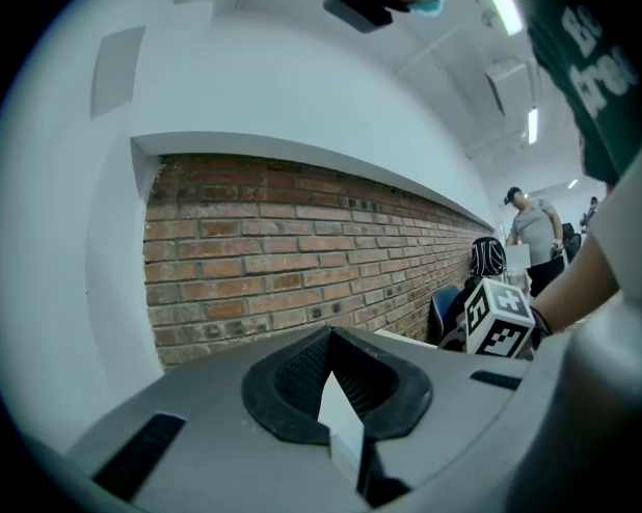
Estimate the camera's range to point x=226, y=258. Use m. Maybe 0.417 m.
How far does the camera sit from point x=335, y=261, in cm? The depth is 57.3 cm.
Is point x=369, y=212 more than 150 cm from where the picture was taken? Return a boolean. false
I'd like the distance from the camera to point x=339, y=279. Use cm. Roughly 57.0 cm.
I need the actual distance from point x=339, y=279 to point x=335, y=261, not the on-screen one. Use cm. Straight line: 7.1 cm.
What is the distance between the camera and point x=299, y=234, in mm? Close to 526 mm.
